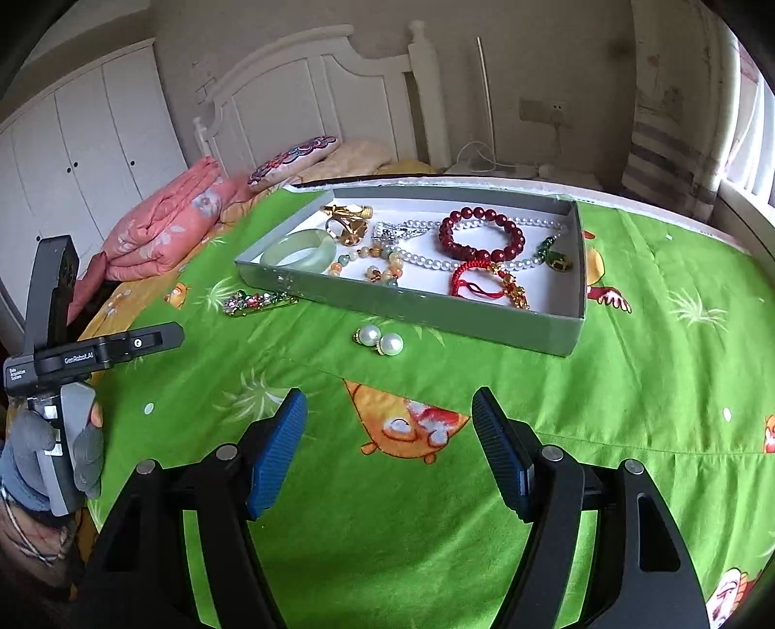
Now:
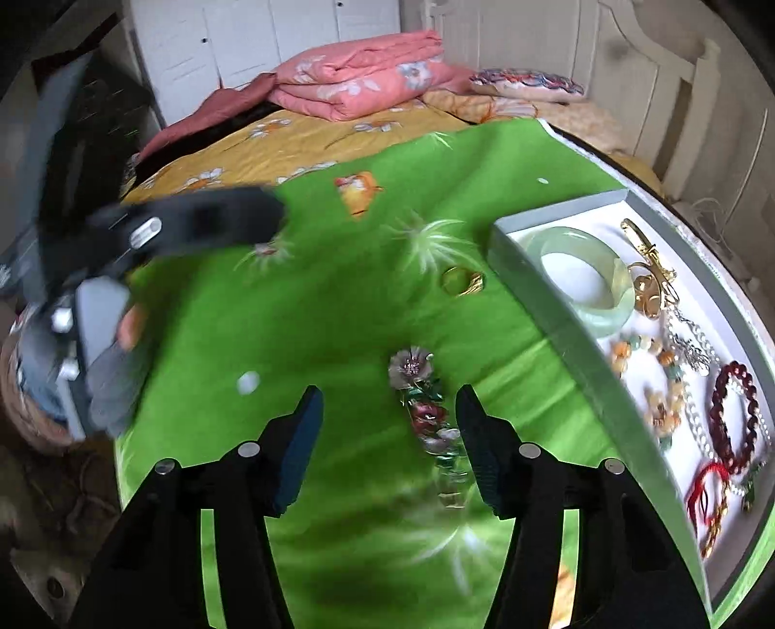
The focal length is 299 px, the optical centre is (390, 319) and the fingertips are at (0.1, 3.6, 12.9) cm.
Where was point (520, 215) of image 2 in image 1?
[251, 248]
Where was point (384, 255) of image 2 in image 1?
[196, 315]
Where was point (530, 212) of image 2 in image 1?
[257, 243]
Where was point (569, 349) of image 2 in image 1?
[301, 289]
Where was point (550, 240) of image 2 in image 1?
[275, 249]
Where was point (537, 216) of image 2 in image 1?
[264, 242]
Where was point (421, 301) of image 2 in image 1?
[217, 321]
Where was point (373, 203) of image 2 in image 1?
[186, 296]
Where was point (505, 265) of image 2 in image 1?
[257, 279]
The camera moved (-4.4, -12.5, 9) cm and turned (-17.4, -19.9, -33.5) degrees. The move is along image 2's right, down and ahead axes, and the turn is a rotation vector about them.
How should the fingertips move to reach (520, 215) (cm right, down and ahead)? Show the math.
In image 1: (251, 248)
Lens distortion: too large to triangulate
Depth: about 15.6 cm
Right of the camera: about 7.6 cm
Down from the camera: about -6.1 cm
Offset = (right, down, depth) - fingertips = (7.6, -6.1, 15.6) - (0.1, 3.6, 12.9) = (7.5, -9.7, 2.7) cm
Between the fingers? no
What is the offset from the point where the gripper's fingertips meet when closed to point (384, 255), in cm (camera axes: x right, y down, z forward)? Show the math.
In image 1: (196, 315)
Lens distortion: too large to triangulate
Depth: about 18.6 cm
Right of the camera = (x - centre x) * depth / focal length = (384 - 390) * 18.6 / 299 = -0.4 cm
Down from the camera = (y - centre y) * depth / focal length = (255 - 319) * 18.6 / 299 = -4.0 cm
Offset = (right, down, depth) - fingertips = (-0.4, -4.0, 18.6) - (0.1, 3.6, 12.9) = (-0.5, -7.6, 5.7) cm
Between the fingers? no
